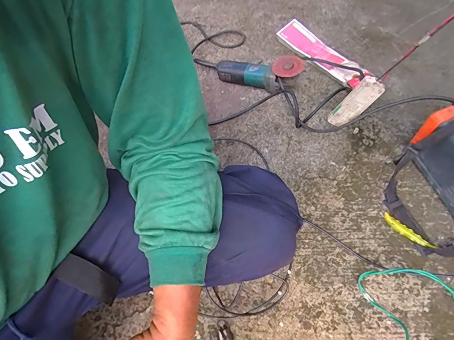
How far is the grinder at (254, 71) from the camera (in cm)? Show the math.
Edges: (217, 72), (304, 65)
True size ≈ 26.4 cm
Size in the image = √((304 − 217)² + (72 − 65)²) = 87 px
Focal length ≈ 290 px
Distance from the camera = focal length × true size / size in the image = 290 × 26.4 / 87 = 88.0 cm
